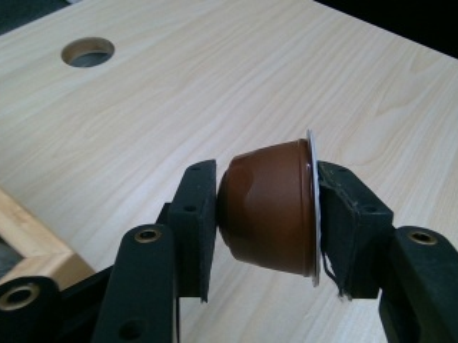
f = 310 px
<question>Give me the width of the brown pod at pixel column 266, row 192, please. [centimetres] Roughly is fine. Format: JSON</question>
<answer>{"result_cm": 3}</answer>
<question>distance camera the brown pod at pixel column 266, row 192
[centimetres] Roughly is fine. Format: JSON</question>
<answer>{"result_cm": 9}</answer>
